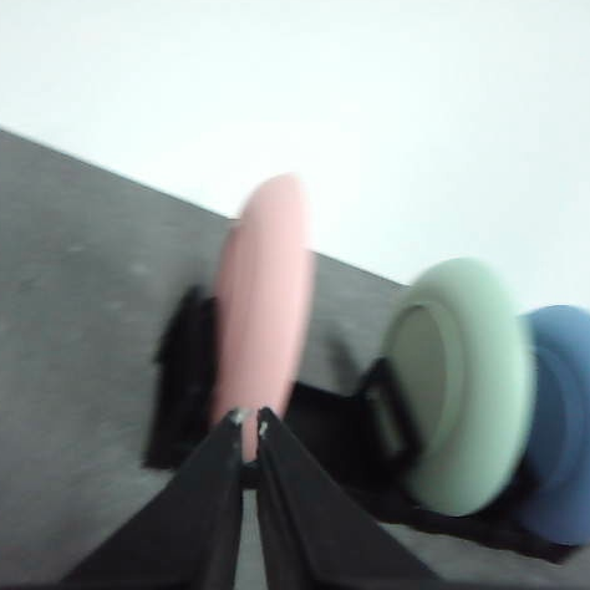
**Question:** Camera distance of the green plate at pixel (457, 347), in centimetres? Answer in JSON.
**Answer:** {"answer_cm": 39}

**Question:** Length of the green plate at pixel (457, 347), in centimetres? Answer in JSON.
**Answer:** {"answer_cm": 18}

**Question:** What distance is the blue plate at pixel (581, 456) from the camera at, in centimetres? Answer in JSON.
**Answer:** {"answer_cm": 42}

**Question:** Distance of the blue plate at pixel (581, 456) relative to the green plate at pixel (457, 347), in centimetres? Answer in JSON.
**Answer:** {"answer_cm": 13}

